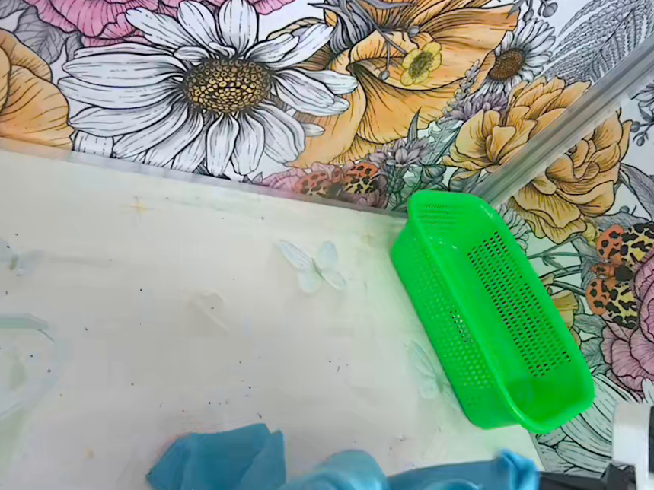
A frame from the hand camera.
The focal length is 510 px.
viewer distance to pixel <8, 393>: 43 cm
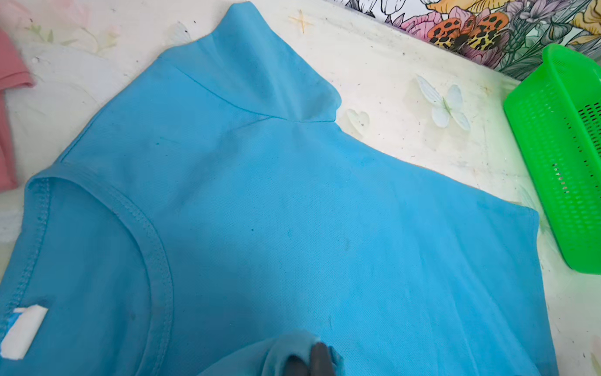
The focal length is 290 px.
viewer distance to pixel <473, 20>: 50 cm
